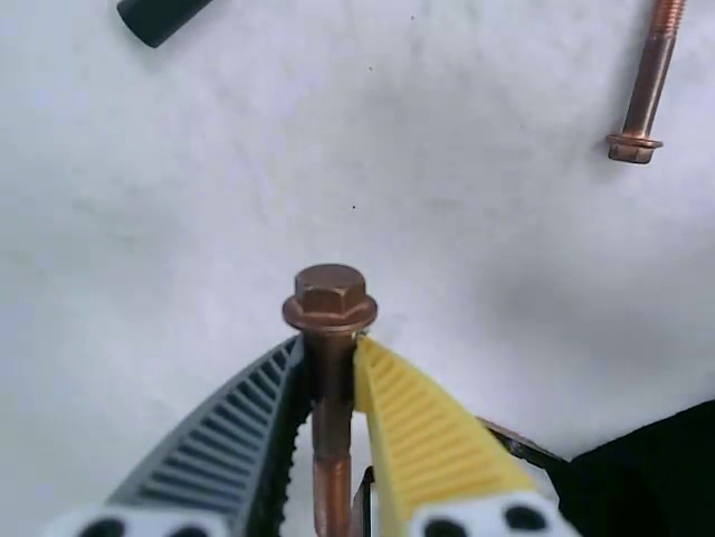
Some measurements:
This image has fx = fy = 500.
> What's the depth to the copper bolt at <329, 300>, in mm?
117 mm
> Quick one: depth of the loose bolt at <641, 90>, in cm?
20.0 cm
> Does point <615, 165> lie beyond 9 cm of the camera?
Yes
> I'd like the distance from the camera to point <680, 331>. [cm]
24.0 cm
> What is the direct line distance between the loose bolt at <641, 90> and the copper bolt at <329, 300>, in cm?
16.5 cm
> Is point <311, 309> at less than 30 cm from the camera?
Yes
